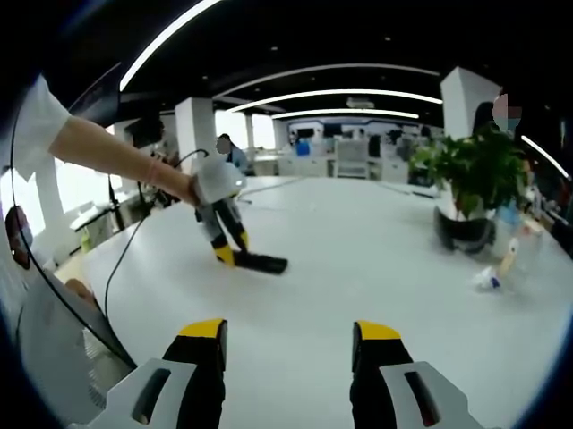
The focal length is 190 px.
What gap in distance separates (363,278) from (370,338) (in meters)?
0.234

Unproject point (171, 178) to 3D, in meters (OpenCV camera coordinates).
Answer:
(-0.197, -0.088, 0.267)

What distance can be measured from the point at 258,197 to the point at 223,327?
0.721 meters

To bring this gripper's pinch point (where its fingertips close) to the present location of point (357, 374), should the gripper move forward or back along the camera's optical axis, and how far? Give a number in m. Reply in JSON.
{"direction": "back", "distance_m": 0.069}

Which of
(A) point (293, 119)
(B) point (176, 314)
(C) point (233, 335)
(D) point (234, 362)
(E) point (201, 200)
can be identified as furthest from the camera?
(A) point (293, 119)

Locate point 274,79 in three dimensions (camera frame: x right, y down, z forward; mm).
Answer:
(-303, -3247, 3126)

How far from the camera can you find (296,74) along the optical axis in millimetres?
2913

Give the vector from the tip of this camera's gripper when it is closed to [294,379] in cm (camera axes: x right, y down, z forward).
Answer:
(-0.5, 10.3, 2.8)

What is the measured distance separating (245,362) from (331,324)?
11.8 centimetres

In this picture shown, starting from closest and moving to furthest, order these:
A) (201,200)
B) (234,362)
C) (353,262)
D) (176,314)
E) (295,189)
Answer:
(234,362)
(176,314)
(201,200)
(353,262)
(295,189)

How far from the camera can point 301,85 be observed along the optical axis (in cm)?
354.6

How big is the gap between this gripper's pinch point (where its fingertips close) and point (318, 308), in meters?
0.136

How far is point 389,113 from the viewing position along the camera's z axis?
169.94 inches

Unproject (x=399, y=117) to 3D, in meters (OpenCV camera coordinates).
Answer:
(3.366, -3.428, 4.256)

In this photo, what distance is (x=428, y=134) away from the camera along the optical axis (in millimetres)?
4083

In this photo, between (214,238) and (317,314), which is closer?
(317,314)

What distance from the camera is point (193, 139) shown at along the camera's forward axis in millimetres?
3268

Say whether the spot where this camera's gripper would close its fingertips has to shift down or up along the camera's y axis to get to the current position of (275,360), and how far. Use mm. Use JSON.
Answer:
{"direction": "down", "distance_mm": 93}

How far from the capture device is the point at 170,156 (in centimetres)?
211.0

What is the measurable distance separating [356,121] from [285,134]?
7.253 feet

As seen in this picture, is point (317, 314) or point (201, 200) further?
point (201, 200)

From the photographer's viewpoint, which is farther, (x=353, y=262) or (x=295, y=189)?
(x=295, y=189)

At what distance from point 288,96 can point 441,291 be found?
17.415 ft

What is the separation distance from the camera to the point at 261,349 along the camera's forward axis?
194 millimetres

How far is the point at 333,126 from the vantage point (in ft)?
15.762

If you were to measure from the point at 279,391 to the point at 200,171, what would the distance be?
12.22 inches

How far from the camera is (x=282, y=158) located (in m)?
2.828
